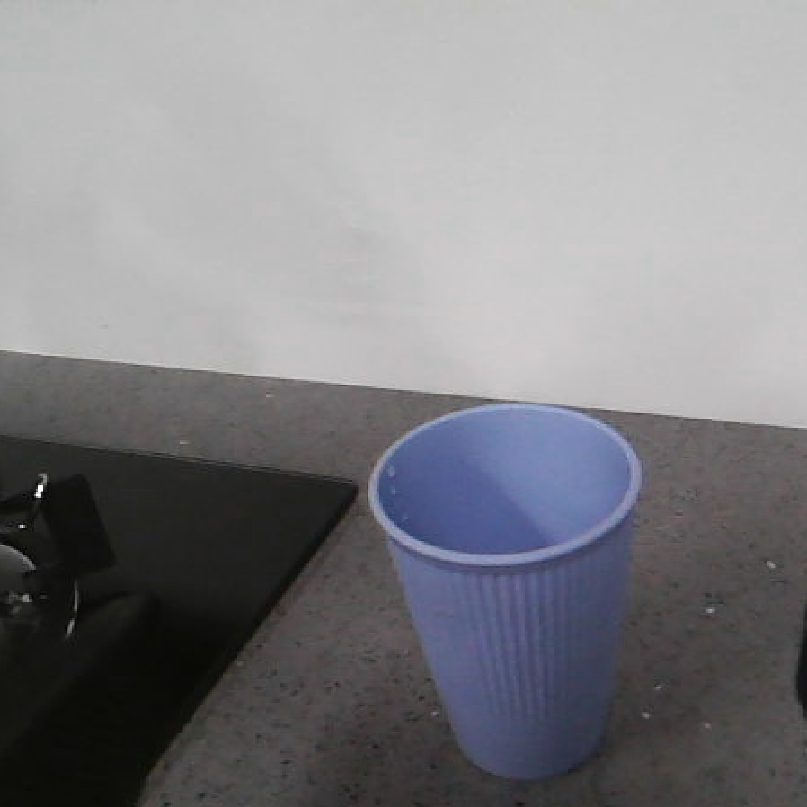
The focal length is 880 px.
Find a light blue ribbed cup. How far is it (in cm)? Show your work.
Location: (504, 502)
Endpoints: (469, 757), (516, 404)
Size in pixels = √((516 − 469)² + (757 − 404)²) = 356 px
Actual size ≈ 12.1 cm
Depth = focal length × actual size / size in pixels = 880 × 12.1 / 356 = 29.9 cm
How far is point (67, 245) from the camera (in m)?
0.574
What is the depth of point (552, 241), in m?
0.467
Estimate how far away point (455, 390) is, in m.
0.536
